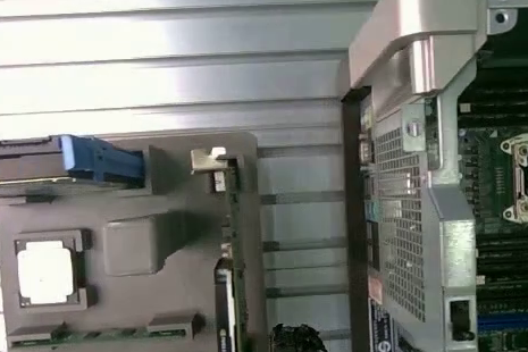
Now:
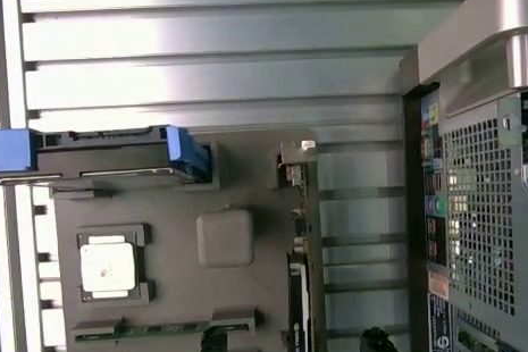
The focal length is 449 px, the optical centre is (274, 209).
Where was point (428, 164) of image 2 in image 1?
[365, 168]
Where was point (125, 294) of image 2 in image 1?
[64, 300]
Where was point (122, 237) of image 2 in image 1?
[59, 243]
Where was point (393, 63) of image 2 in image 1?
[335, 66]
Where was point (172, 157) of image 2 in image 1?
[66, 166]
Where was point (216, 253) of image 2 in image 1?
[122, 261]
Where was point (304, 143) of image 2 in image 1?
[215, 150]
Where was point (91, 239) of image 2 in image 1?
[29, 244]
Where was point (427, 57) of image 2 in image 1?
[354, 61]
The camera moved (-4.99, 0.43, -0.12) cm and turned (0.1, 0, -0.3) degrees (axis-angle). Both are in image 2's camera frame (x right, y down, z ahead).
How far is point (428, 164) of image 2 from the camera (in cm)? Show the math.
Match in image 1: (365, 168)
Lens distortion: small
With the camera's turn undone = (365, 168) rotated by (-0.1, 0, 0.3) degrees = (365, 169)
Parallax in x = 365 - 428 = -63 px
Pixels from centre = 365 - 274 = 91 px
Depth = (focal length · move right - pixels from centre · move ahead) / parallax = (449 · (-4.99) - 91 · (-0.12)) / (-63) = (-2240.51 - (-10.92)) / (-63) = -2229.59 / (-63) = 35.4 cm
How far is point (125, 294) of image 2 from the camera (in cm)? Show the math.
Match in image 1: (64, 300)
Lens distortion: small
With the camera's turn undone = (64, 300) rotated by (-0.1, 0, 0.3) degrees = (63, 300)
Parallax in x = 63 - 125 = -62 px
Pixels from centre = 63 - 274 = -211 px
Depth = (focal length · move right - pixels from centre · move ahead) / parallax = (449 · (-4.99) - (-211) · (-0.12)) / (-62) = (-2240.51 - 25.32) / (-62) = -2265.83 / (-62) = 36.5 cm
